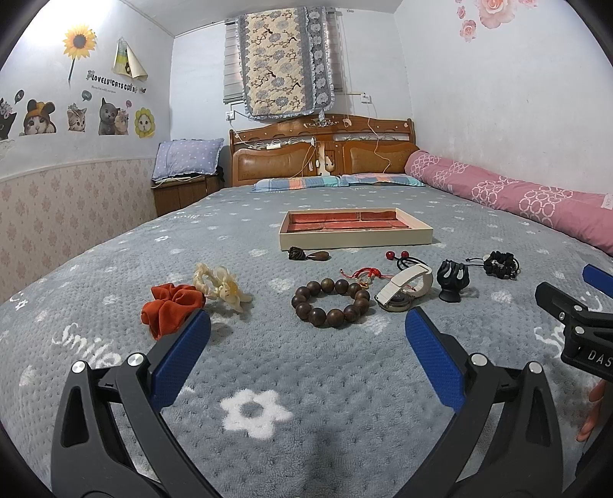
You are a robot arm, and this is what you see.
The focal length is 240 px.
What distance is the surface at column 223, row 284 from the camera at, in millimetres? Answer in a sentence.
The surface at column 223, row 284 sits 277 millimetres from the camera.
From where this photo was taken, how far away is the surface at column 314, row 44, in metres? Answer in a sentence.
The depth of the surface at column 314, row 44 is 1.715 metres.
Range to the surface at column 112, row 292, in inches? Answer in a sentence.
The surface at column 112, row 292 appears at a camera distance of 11.7 inches.
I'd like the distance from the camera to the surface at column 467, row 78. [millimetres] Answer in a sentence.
The surface at column 467, row 78 has a depth from the camera of 1012 millimetres.
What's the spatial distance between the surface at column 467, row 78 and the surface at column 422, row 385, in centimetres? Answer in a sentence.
The direct distance between the surface at column 467, row 78 and the surface at column 422, row 385 works out to 179.9 centimetres.
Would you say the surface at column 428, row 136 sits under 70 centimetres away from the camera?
no
